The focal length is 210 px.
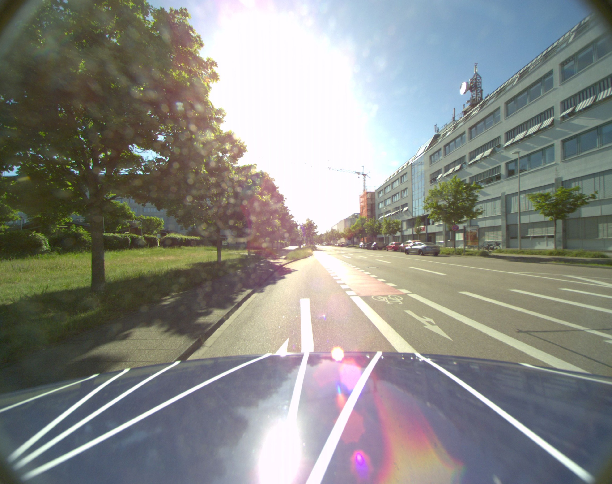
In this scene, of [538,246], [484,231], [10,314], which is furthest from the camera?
[484,231]

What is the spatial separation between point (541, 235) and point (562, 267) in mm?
13183

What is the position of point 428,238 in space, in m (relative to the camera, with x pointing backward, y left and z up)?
(-41.42, -23.40, 1.15)

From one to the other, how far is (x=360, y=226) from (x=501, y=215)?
31717 mm

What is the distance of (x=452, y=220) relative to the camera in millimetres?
22787

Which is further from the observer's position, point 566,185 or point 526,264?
point 566,185

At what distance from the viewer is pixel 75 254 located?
62.5ft

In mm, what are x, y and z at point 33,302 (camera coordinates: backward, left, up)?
(-6024, 7675, -1612)

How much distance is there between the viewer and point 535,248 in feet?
73.3

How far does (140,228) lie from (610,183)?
170 ft

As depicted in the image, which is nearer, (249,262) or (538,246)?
(249,262)

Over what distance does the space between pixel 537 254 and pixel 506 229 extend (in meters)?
8.30

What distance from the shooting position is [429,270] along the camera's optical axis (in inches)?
455

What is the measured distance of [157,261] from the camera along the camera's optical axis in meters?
17.0

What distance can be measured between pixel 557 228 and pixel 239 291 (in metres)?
28.8

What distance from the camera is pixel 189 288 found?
7427mm

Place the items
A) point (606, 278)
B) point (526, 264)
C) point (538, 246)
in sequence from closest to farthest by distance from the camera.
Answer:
point (606, 278), point (526, 264), point (538, 246)

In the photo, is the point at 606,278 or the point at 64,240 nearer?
the point at 606,278

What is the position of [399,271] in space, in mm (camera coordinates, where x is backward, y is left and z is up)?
(-11465, -4937, -1443)

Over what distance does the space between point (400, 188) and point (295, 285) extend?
51.9m

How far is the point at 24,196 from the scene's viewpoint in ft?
15.0

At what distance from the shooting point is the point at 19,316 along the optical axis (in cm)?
484

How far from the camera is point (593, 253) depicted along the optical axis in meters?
14.9
